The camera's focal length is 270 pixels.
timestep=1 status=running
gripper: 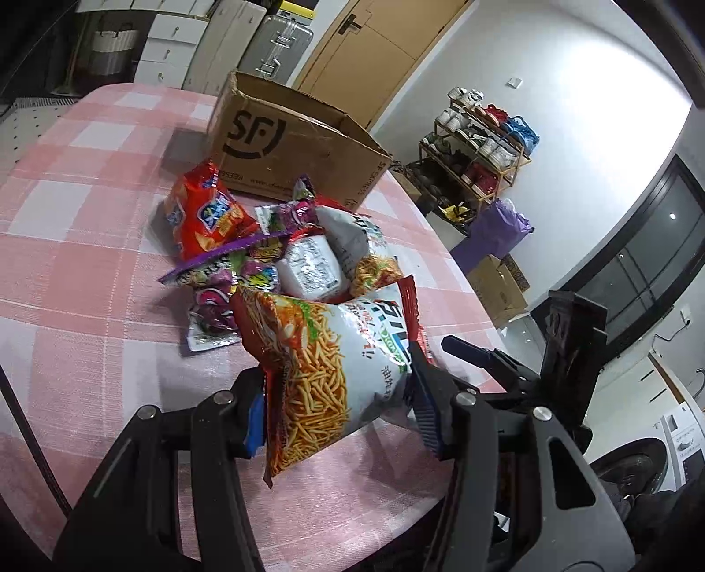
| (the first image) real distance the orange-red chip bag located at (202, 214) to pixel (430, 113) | 130 inches |
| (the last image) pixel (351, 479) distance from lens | 7 inches |
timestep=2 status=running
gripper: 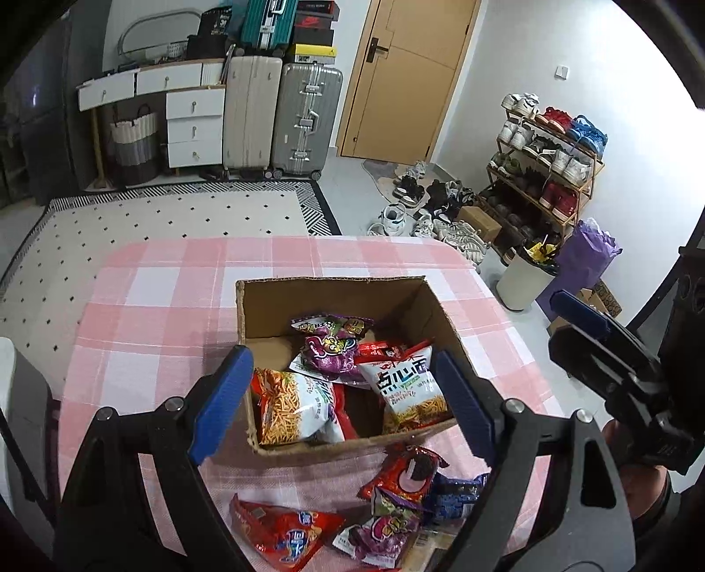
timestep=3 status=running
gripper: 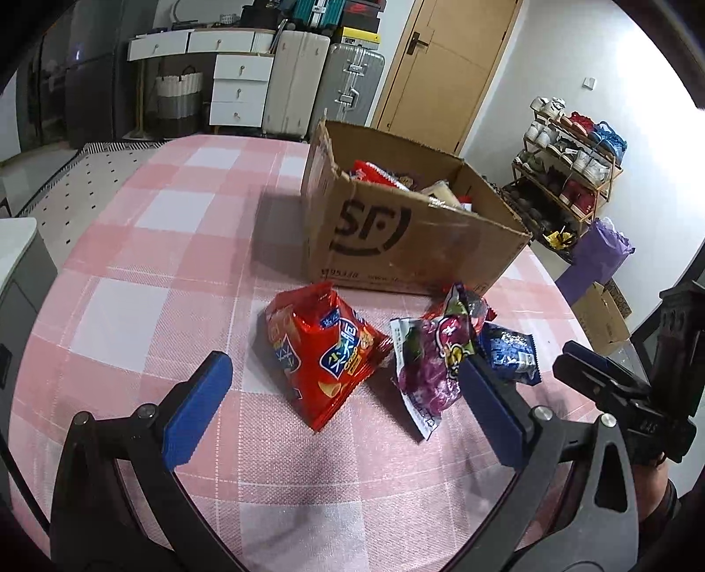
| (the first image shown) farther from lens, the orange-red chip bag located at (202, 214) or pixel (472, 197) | pixel (472, 197) |
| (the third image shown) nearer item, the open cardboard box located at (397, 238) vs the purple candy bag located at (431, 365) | the purple candy bag |
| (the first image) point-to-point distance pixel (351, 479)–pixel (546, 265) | 91 inches |
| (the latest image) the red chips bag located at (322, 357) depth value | 7 inches |
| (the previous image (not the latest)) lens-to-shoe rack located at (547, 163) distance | 56 inches |
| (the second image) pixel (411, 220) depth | 82 inches |
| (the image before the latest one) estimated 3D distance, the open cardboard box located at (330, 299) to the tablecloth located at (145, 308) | 12 inches |
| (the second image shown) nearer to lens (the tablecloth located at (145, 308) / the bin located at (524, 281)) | the tablecloth |
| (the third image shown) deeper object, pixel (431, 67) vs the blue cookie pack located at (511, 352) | pixel (431, 67) |
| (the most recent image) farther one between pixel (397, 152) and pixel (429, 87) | pixel (429, 87) |
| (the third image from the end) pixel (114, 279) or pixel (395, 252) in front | pixel (114, 279) |
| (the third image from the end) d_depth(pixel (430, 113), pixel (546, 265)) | 35 inches |
